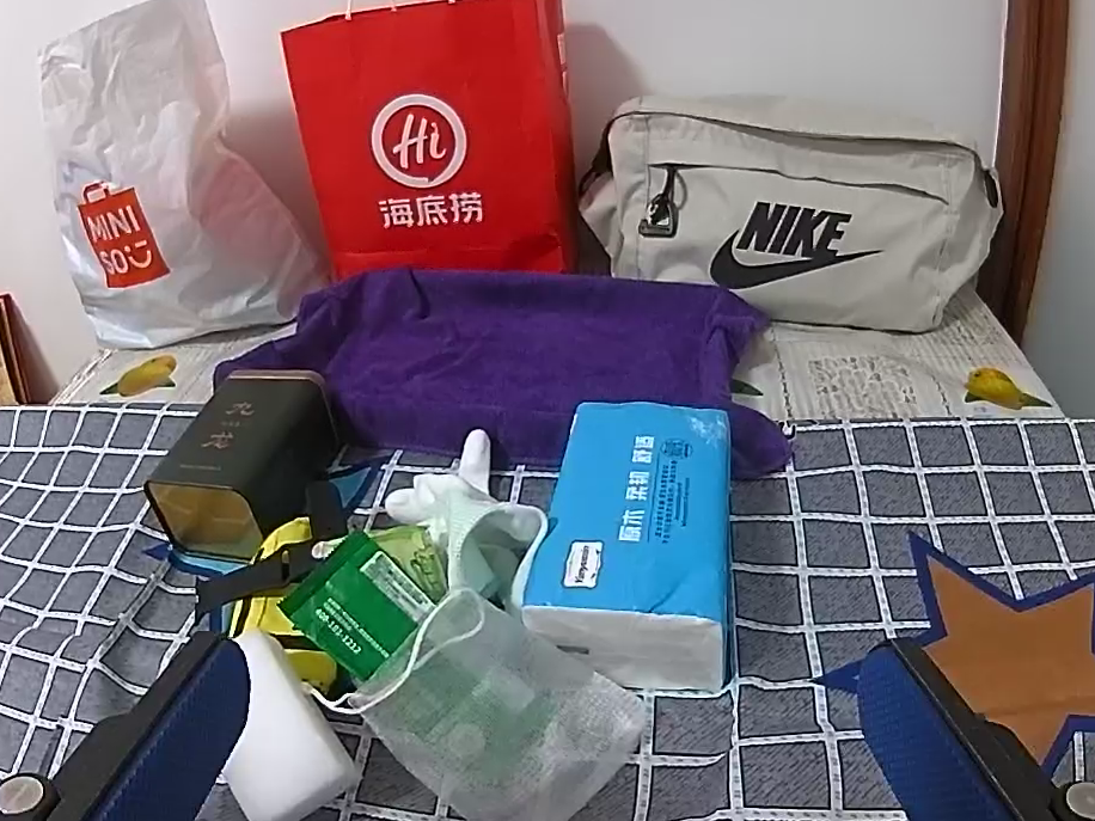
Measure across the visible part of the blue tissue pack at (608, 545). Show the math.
Real span ≈ 8.7 cm
Edges: (539, 544), (727, 549)
Apparent span = √((727 - 539)² + (549 - 544)²) = 188 px
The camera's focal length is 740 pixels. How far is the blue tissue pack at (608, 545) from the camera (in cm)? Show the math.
Depth = focal length · real span / apparent span = 740 · 8.7 / 188 = 34.2 cm
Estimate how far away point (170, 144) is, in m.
0.528
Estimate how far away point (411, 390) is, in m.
0.551
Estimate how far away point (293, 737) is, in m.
0.277
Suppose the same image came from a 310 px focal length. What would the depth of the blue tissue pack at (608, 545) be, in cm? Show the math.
Depth = focal length · real span / apparent span = 310 · 8.7 / 188 = 14.3 cm
